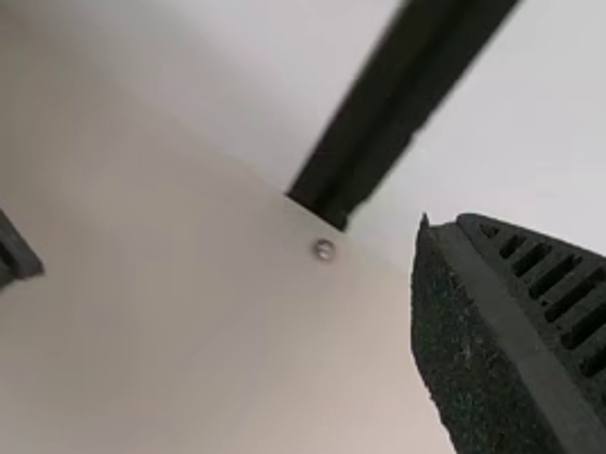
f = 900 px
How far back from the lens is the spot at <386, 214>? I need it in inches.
19.6 in.

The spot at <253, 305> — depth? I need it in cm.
47.1 cm.

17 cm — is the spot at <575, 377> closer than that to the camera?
Yep.

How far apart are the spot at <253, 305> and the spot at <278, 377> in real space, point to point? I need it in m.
0.041 m.

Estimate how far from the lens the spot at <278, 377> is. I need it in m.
0.453 m.

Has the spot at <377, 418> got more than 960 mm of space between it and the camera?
Nope.

